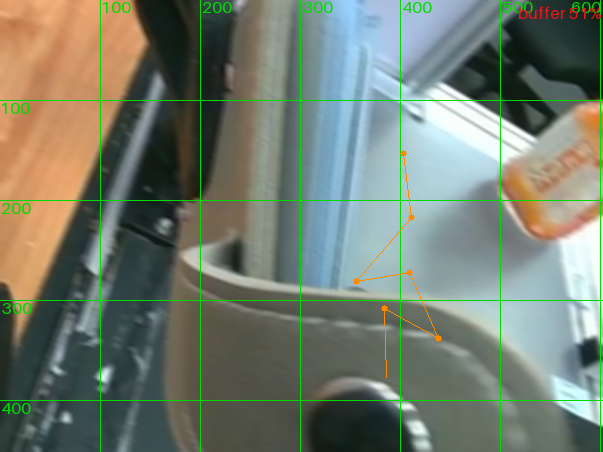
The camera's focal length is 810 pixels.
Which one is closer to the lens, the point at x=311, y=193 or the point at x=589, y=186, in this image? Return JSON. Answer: {"estimate": "point at x=311, y=193"}
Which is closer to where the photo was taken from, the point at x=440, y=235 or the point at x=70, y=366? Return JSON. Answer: {"estimate": "point at x=70, y=366"}
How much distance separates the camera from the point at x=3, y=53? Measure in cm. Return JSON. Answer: {"estimate_cm": 65.5}
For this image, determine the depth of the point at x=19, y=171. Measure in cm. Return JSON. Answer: {"estimate_cm": 60.1}
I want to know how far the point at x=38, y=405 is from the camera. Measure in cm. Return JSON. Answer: {"estimate_cm": 51.2}
